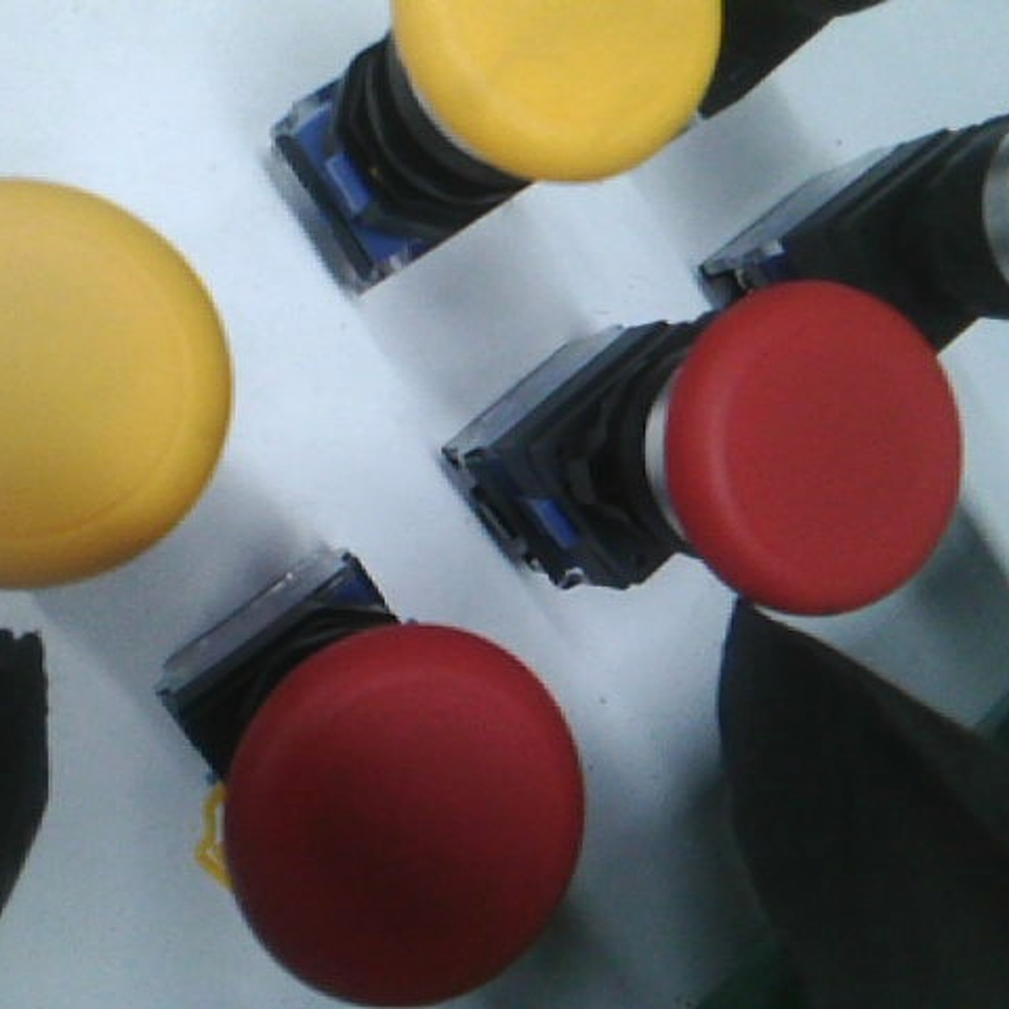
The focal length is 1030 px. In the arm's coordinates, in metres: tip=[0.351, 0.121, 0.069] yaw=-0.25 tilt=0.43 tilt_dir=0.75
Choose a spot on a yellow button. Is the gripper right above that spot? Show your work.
Yellow button: pixel (13, 368)
Going straight down, the gripper lands at: (382, 756)
Error right in the picture ≈ -0.040 m
Error up in the picture ≈ 0.040 m
Picture right, in the arm's axes = (cos(yaw), sin(yaw)) = (cos(-0.25), sin(-0.25)) = (0.969, -0.247)
Picture up, in the arm's axes = (-sin(yaw), cos(yaw)) = (0.247, 0.969)
Move = error right * picture right + error up * picture up = -0.040 * (0.969, -0.247) + 0.040 * (0.247, 0.969) = (-0.029, 0.049) m
Target = tip + move = (0.351, 0.121) + (-0.029, 0.049) = (0.322, 0.170) m
Length of the move = sqrt((-0.029)^2 + 0.049^2) = 0.057 m
Lined up (within 0.02 m)? 0.057 >= 0.02, so no
